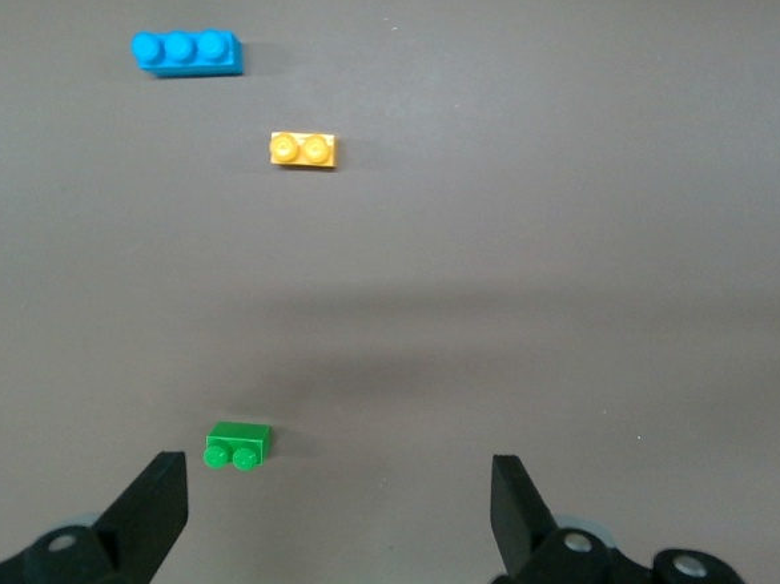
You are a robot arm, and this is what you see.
1. Would you agree or disagree with calling it a mistake to say the yellow block at pixel <292, 148> is left of the gripper from the camera's view?
1) agree 2) disagree
2)
2. Turn the image a quarter turn counterclockwise. Which of the green two-stud brick at pixel <238, 443> or the blue brick at pixel <212, 52> would then be further left?
1) the green two-stud brick 2) the blue brick
2)
3. Rotating the picture 90 degrees counterclockwise, which would sit farther right, the yellow block at pixel <292, 148> or the blue brick at pixel <212, 52>?
1) the blue brick 2) the yellow block
2)
4. After a horizontal flip (left swapped with right), which half of the image would the blue brick at pixel <212, 52> be in, right or left?
1) left 2) right
2)
